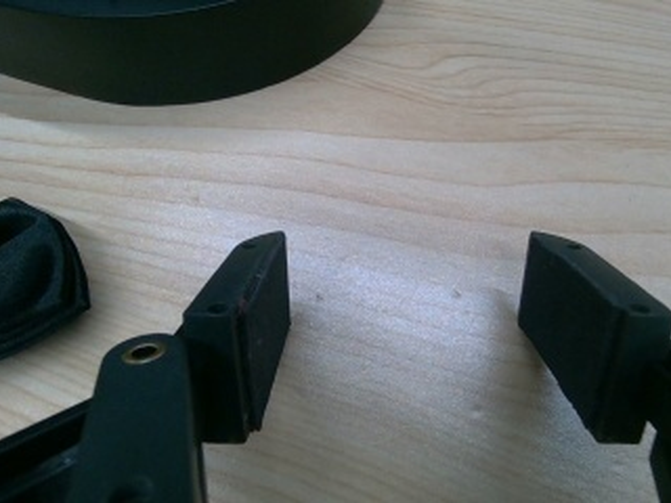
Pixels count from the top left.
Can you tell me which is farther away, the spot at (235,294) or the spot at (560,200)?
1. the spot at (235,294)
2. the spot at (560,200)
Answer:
2
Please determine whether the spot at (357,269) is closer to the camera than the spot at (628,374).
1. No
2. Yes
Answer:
1
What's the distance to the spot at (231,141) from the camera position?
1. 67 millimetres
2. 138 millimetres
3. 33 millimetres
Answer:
2
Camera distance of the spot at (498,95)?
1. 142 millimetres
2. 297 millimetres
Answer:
1
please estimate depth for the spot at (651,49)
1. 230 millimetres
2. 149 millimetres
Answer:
2
